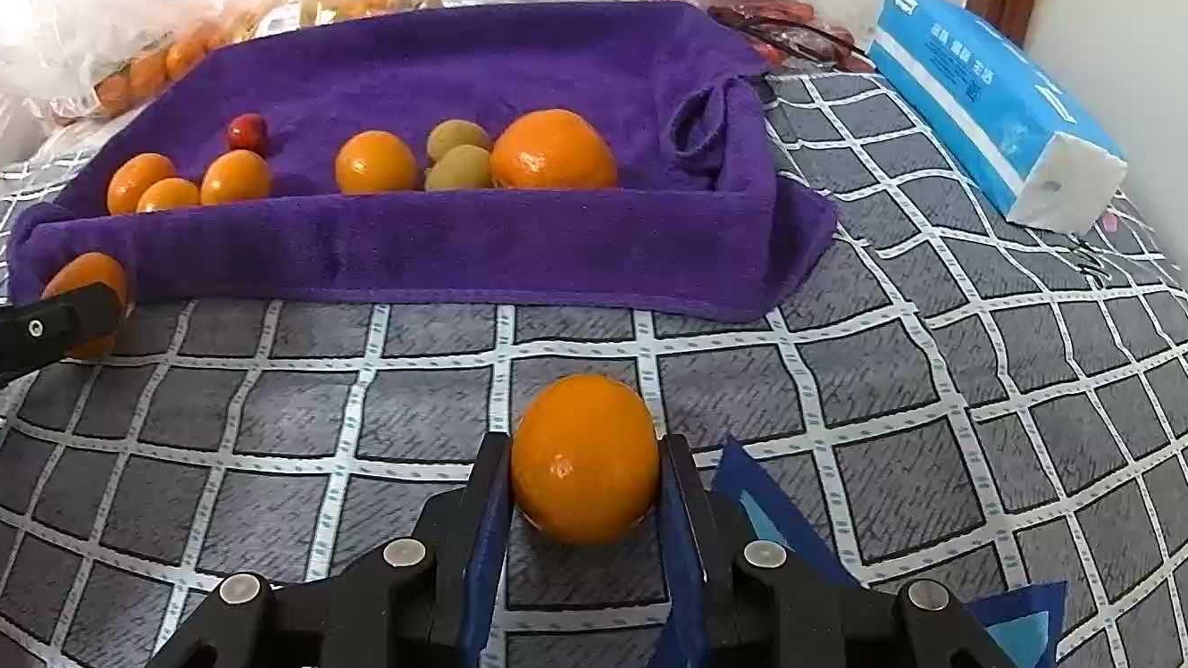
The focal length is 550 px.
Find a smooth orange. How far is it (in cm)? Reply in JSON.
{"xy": [586, 449], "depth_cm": 10.3}
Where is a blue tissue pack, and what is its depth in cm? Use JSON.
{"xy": [1023, 138], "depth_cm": 17.7}
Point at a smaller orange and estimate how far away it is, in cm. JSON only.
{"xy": [373, 162], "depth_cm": 18.6}
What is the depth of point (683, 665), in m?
0.10
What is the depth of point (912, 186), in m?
0.21
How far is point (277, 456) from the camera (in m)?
0.13
